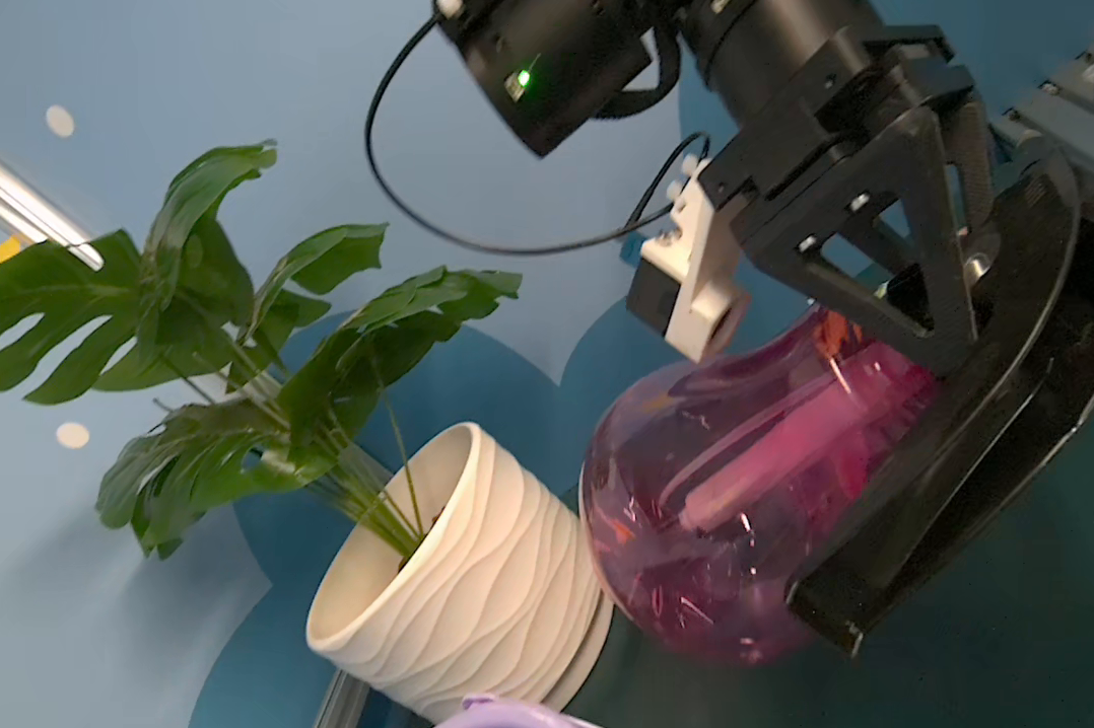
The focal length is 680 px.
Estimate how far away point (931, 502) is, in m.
0.188
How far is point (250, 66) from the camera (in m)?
0.537
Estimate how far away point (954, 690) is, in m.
0.317
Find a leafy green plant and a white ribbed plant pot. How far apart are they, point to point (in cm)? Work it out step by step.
Leafy green plant: at (166, 315), depth ≈ 43.0 cm
White ribbed plant pot: at (491, 615), depth ≈ 45.7 cm
Offset in the image plane ≈ 27.3 cm
Depth offset = 45.7 - 43.0 = 2.7 cm
Straight-line distance = √(offset in the image plane² + depth offset²) = √(27.3² + 2.7²) = 27.4 cm
